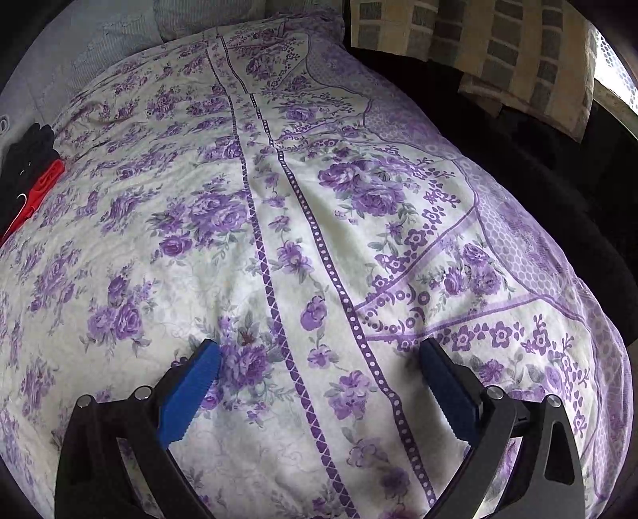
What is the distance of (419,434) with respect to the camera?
0.250ft

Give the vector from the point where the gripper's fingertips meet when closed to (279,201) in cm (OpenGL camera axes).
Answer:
(-2.7, 8.2, -2.2)

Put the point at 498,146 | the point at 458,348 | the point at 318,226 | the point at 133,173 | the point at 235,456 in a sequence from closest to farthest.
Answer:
1. the point at 235,456
2. the point at 458,348
3. the point at 318,226
4. the point at 133,173
5. the point at 498,146

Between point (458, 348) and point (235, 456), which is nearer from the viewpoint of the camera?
point (235, 456)

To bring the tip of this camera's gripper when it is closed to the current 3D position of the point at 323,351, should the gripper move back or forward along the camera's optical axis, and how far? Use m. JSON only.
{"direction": "back", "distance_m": 0.031}

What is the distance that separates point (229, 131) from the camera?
0.222m

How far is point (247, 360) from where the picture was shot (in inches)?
3.71

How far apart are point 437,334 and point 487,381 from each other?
0.036m

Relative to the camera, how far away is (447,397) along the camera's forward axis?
0.073m

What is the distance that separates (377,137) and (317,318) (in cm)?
19.7

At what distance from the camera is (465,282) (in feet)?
0.385

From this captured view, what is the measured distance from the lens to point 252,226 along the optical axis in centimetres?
13.8

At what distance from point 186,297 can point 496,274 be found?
173 mm

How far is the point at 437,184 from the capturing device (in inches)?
6.65

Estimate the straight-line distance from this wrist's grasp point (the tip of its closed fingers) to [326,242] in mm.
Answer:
53

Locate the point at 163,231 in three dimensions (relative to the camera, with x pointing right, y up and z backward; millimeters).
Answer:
(-102, 27, -136)

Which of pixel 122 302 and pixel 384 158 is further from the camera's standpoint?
pixel 384 158

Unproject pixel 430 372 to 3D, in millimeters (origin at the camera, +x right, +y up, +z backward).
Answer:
(45, -41, -88)

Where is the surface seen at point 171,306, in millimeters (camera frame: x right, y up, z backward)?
(-74, -17, -106)

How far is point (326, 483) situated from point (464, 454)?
0.058 meters

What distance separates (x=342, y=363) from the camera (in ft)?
0.313

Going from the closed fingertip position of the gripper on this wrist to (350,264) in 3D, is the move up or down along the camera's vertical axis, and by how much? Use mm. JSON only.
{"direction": "up", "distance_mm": 40}

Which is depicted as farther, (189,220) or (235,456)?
(189,220)

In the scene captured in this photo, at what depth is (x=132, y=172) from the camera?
0.188 metres

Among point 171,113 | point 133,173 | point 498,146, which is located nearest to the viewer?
point 133,173

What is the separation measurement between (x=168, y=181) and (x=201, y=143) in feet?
0.232

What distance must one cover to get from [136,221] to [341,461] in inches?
7.63
